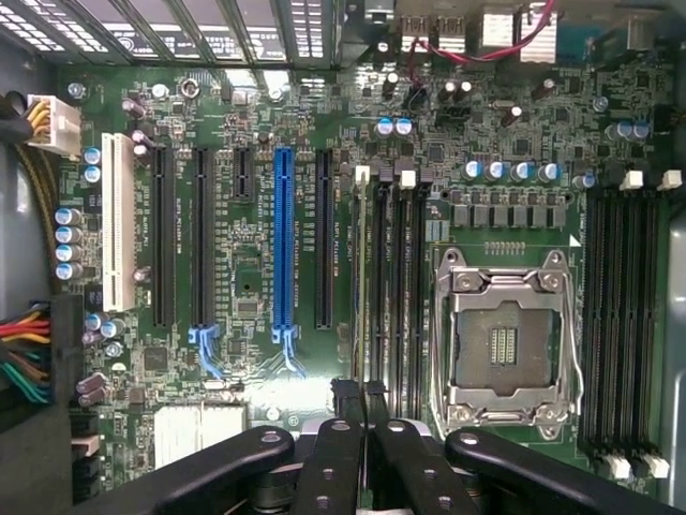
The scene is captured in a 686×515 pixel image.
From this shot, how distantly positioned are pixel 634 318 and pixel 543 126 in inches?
4.46

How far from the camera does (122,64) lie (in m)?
0.211

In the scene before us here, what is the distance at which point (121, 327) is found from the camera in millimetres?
215

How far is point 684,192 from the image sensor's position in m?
0.219

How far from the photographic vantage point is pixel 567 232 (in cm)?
22.3

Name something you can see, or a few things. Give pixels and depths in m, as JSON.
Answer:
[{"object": "motherboard", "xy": [248, 291], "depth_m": 0.218}, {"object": "processor socket", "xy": [504, 343], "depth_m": 0.222}]

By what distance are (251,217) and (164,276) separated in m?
0.052

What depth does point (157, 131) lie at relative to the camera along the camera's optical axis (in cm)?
21.3

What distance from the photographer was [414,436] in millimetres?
104

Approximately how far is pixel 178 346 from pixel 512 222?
0.606ft

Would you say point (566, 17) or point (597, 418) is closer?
point (566, 17)

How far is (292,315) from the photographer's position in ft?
0.706

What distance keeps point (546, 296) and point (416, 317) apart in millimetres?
68

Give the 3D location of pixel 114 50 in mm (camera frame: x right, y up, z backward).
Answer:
(-108, 100, -197)

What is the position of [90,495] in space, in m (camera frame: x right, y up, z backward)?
(-0.129, -0.120, -0.214)

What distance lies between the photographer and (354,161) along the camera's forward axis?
217 millimetres
